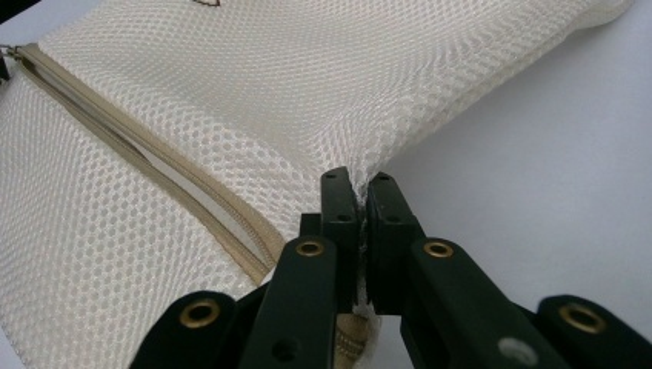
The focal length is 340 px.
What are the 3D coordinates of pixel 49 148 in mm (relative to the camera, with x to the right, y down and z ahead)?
(-149, -19, 180)

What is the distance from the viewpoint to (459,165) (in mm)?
156

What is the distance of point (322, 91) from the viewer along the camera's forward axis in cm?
18.8

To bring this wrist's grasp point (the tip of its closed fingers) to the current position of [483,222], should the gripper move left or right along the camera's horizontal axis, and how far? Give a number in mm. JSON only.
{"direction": "right", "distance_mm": 57}

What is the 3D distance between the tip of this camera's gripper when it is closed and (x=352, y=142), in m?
0.02

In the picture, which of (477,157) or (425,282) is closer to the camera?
(425,282)

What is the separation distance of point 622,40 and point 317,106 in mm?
166

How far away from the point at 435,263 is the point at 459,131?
12.1 cm

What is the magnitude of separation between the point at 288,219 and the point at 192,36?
0.592 feet

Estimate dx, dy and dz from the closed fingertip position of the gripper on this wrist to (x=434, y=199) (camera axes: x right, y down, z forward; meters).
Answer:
(0.040, 0.000, 0.037)

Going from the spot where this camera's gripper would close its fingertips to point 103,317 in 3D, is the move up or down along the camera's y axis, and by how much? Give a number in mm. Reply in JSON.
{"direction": "down", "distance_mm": 38}

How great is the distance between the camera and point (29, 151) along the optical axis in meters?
0.19

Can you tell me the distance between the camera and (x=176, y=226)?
0.388ft

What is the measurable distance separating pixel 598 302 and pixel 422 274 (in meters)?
0.10

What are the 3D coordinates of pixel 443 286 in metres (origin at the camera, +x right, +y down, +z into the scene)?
(0.020, 0.017, 0.057)

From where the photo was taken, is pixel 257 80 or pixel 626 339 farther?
pixel 257 80

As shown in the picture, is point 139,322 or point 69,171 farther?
point 69,171

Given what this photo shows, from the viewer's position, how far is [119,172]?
0.15 m

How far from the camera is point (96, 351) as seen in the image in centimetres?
10.4

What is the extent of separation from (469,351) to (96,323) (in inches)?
4.67

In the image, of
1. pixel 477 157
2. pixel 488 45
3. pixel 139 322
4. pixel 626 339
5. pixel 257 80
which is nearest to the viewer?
pixel 626 339

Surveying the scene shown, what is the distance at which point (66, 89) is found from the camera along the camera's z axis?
0.19 metres

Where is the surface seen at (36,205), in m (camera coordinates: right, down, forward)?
(-0.148, 0.011, 0.169)

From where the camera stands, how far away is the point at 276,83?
19.5 centimetres

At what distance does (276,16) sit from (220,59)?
0.06 m

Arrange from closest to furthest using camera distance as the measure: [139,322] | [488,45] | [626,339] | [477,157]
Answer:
[626,339], [139,322], [488,45], [477,157]

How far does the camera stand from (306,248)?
7.0cm
